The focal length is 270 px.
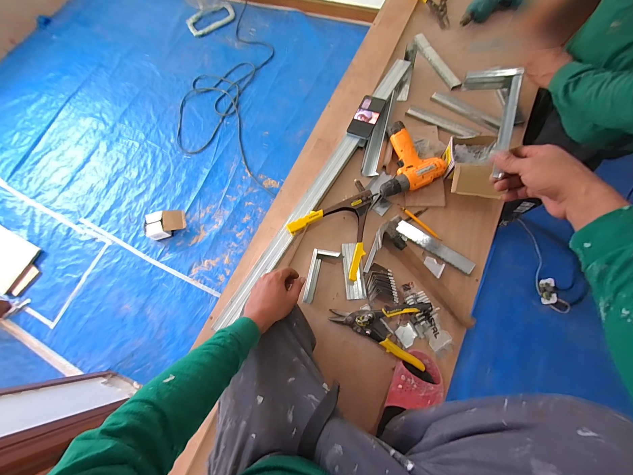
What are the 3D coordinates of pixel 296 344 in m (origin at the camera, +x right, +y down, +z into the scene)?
(-0.037, 0.195, 0.485)

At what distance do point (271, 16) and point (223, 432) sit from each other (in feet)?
8.625

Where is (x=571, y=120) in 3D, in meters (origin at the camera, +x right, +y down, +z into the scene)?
(0.617, -0.284, 0.646)

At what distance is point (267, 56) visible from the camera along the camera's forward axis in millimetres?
1974

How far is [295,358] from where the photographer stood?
0.456m

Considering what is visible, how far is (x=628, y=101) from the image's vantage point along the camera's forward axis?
1.659ft

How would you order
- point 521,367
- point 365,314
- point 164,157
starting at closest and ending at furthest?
point 365,314
point 521,367
point 164,157

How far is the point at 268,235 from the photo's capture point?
75.6 cm

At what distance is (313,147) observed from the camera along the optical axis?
32.95 inches

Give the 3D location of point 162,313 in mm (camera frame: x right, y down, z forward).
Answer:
(-848, 416, 1471)

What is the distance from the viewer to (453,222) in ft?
2.431

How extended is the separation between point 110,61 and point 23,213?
1.268 metres

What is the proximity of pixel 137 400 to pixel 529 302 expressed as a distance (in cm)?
158.6

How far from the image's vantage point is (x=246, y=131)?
5.923ft

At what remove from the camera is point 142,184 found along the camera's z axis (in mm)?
1785

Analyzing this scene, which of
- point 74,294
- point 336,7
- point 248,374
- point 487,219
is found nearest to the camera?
point 248,374

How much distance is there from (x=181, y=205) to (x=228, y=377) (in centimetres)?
151.2

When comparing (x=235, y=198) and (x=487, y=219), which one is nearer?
(x=487, y=219)

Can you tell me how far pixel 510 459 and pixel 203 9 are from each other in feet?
9.603

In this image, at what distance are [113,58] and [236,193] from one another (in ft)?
5.139

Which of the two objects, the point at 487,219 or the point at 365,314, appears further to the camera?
the point at 487,219

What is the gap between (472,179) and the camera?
675 mm

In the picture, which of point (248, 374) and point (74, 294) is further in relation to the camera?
point (74, 294)
